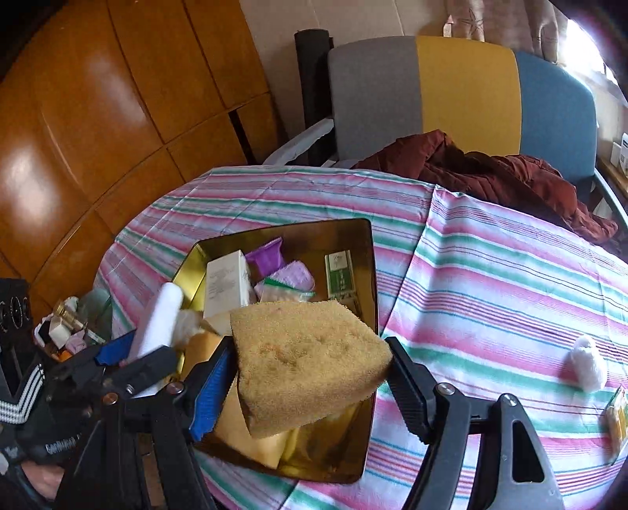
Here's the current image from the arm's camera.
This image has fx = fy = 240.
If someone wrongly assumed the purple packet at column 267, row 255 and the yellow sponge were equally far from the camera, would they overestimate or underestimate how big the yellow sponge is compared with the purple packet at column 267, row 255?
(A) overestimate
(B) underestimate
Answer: A
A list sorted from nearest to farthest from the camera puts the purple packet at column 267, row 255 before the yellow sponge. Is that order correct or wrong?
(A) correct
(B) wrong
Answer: B
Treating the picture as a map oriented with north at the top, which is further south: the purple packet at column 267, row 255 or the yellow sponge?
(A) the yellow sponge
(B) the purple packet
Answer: A
